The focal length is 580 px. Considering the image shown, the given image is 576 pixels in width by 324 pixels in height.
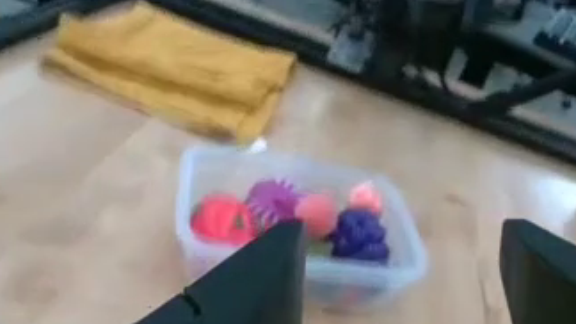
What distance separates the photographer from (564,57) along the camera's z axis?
1020 millimetres

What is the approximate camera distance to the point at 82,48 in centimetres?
59.9

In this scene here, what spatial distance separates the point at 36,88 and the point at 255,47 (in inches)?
12.60

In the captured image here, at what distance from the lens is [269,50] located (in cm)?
79.7

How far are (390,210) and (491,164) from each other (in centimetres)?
31.2

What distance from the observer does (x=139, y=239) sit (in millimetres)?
418

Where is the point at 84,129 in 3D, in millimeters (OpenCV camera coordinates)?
(-172, -29, 515)

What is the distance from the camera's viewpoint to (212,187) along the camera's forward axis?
441 millimetres

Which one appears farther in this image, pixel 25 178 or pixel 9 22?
pixel 9 22

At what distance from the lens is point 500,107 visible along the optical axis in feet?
2.533

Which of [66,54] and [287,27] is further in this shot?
[287,27]

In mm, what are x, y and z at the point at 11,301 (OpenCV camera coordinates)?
(-156, 79, 348)

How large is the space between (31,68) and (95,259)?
0.265 meters

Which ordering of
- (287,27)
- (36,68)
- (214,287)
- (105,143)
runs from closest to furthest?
(214,287)
(105,143)
(36,68)
(287,27)

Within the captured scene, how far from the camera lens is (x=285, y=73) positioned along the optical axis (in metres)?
0.713

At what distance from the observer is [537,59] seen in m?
1.037

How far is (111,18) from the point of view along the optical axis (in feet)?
2.302

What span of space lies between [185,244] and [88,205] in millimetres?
119

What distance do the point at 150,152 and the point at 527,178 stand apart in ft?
1.504

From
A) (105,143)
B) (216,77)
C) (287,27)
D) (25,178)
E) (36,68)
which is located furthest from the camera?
(287,27)

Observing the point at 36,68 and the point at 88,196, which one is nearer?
the point at 88,196

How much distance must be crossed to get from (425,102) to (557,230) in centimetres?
26.3

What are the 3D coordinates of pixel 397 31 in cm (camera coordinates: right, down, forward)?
(14.9, -17.7, 76.6)
